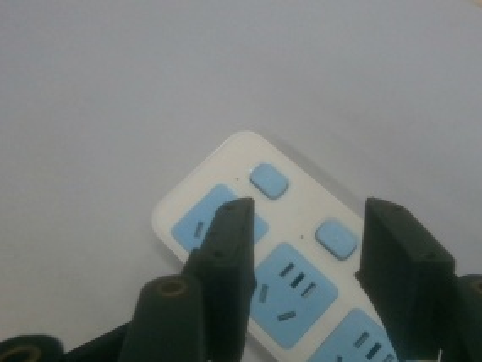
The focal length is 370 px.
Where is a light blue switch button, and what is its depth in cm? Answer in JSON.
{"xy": [268, 180], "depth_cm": 17.5}
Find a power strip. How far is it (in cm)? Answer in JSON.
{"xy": [315, 325], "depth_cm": 15.4}
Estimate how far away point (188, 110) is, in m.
0.230
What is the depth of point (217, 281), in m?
0.072
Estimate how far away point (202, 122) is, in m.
0.226
